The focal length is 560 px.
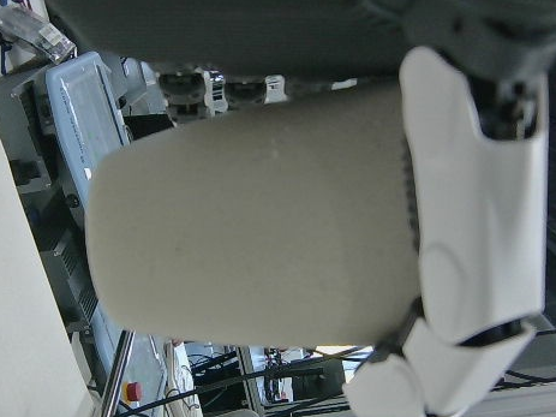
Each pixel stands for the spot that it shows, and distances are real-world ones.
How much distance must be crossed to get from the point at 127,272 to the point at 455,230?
0.244 ft

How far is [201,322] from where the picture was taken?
0.129 m

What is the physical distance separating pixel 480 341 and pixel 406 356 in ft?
0.045

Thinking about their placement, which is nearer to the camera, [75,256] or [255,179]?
[255,179]

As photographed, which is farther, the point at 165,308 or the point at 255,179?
the point at 165,308

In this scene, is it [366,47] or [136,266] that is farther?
[136,266]

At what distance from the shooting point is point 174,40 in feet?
0.303

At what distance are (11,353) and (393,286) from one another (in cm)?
45.3

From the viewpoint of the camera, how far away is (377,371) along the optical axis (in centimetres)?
10.6

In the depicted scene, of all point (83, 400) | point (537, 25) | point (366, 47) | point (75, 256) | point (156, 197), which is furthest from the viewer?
point (75, 256)

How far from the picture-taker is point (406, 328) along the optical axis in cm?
10.2

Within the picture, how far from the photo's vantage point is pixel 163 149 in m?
0.120

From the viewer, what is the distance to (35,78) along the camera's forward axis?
2.059 ft

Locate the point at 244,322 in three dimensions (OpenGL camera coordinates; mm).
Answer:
(-7, -25, -121)

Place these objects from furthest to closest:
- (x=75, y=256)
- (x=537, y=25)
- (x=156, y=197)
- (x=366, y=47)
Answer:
(x=75, y=256), (x=156, y=197), (x=366, y=47), (x=537, y=25)

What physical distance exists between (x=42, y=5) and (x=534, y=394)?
2.772ft

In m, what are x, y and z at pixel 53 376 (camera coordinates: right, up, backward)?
(-0.219, -0.165, -0.528)

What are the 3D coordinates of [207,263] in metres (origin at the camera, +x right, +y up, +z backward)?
(-0.015, -0.012, -0.117)

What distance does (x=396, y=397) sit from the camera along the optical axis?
0.107 metres

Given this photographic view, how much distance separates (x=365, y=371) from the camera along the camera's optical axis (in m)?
0.108

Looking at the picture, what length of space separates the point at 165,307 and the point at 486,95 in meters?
0.085

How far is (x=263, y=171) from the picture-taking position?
10.9 cm

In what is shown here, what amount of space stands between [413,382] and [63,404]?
1.716ft
